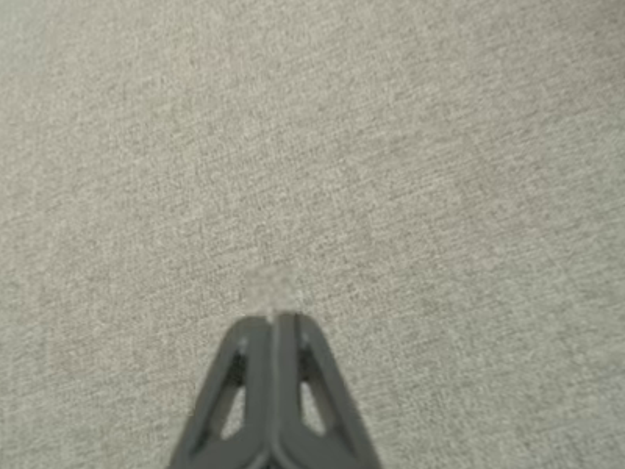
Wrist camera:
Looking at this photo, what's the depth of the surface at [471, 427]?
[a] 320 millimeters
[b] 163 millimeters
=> [b]
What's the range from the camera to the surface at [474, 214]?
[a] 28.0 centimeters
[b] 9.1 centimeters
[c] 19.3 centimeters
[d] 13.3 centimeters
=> [c]
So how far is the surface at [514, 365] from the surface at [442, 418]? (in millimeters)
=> 19 millimeters
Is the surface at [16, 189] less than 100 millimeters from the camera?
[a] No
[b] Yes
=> [a]
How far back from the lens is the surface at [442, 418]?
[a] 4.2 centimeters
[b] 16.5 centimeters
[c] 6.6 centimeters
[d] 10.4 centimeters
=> [b]
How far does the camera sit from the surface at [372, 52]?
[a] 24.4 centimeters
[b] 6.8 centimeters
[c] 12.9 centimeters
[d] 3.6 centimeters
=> [a]
